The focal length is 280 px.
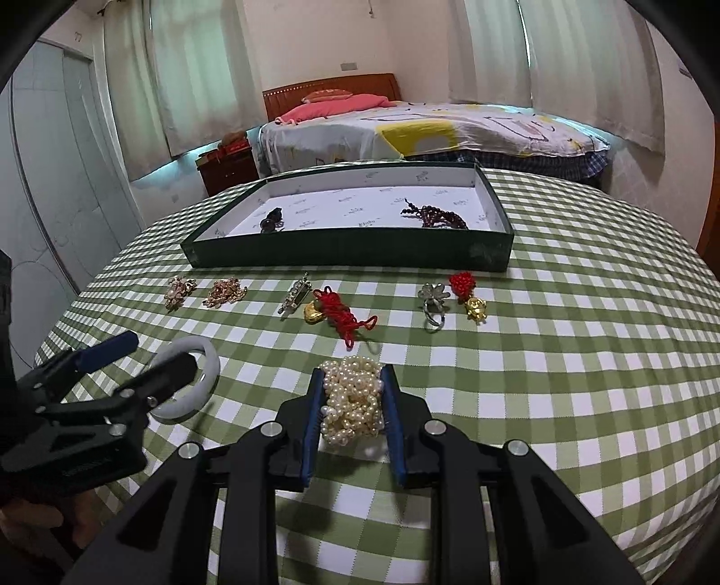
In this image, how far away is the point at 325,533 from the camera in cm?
8.7

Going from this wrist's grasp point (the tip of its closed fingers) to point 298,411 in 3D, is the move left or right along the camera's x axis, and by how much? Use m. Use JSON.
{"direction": "left", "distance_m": 0.019}

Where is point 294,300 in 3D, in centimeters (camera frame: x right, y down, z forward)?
(-4.2, -0.6, 20.1)

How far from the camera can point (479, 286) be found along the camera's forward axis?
0.187m

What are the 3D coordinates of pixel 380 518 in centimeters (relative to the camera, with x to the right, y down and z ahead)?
(1.2, 8.7, 9.0)

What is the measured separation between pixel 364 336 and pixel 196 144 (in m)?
2.527

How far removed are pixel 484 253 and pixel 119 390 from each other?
24.0 cm

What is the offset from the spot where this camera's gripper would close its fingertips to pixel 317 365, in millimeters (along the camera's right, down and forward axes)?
(-21, -3, 31)

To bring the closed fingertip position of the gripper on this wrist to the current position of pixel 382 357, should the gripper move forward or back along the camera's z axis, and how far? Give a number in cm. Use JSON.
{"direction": "forward", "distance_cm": 2.8}

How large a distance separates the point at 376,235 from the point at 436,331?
8.5 cm

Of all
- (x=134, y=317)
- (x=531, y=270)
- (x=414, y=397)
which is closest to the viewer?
(x=414, y=397)

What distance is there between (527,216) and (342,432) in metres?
0.304

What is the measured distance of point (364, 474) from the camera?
0.108 metres

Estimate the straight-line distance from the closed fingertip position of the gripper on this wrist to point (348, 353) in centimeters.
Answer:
3.5

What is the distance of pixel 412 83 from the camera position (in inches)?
77.41

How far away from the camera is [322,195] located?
1.241 feet

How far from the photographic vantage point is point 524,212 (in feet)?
0.880

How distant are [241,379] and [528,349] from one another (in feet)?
0.583

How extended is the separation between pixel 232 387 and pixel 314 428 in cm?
9.9

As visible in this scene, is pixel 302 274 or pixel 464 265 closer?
pixel 464 265

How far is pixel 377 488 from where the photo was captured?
0.332 feet

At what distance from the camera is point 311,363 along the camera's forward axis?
0.162 metres

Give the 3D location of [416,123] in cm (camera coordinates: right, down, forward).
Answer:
(15.6, -44.3, 53.7)

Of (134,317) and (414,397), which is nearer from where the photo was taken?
(414,397)

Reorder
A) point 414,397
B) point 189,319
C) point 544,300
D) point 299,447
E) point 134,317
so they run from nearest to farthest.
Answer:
point 299,447, point 414,397, point 544,300, point 189,319, point 134,317

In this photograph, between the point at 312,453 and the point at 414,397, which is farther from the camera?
the point at 414,397

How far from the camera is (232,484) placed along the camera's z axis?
5.2 centimetres
